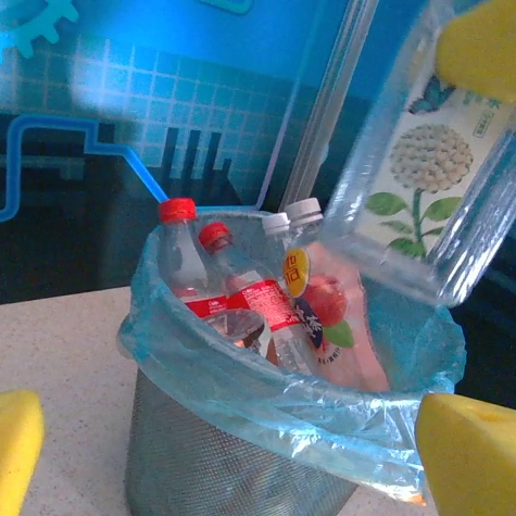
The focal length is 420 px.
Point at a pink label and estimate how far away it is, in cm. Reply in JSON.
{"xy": [263, 298], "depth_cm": 35.9}
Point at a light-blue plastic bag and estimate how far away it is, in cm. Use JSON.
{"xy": [350, 433], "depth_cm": 24.2}
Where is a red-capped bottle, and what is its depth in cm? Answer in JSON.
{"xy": [186, 268], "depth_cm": 34.0}
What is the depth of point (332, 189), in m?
0.84
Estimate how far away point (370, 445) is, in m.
0.25
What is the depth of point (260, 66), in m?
0.71
